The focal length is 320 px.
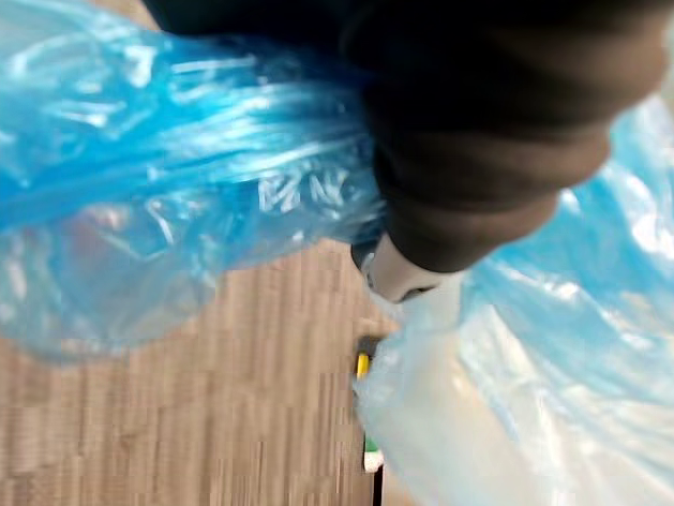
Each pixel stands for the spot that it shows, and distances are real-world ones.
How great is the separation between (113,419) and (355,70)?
0.816 m

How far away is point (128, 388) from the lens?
26.45 inches

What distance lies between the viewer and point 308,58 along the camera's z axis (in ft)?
0.258

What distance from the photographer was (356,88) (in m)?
0.080

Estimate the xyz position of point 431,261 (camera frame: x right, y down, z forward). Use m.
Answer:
(0.024, 0.002, 0.082)

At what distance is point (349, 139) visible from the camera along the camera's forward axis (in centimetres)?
8.5

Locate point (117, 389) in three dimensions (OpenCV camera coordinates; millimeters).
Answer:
(-440, 274, 655)

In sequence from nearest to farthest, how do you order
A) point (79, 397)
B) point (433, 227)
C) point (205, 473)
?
point (433, 227)
point (79, 397)
point (205, 473)

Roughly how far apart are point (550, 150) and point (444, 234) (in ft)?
0.083

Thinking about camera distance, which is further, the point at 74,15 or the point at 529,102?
the point at 74,15

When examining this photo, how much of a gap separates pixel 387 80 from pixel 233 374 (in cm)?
98.4

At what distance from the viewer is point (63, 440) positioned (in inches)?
22.60

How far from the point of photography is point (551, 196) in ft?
0.218

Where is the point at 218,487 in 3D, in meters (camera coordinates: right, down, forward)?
(-0.324, 0.639, 0.875)

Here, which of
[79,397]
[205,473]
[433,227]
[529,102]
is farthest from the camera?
[205,473]

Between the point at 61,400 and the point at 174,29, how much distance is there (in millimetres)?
737

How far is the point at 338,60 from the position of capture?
0.079 metres

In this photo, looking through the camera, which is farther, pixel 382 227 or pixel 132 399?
pixel 132 399

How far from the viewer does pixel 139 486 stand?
2.271 feet

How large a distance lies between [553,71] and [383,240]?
55 millimetres

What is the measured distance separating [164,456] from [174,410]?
100 mm

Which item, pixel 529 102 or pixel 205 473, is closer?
pixel 529 102

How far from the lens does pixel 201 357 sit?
0.830 meters
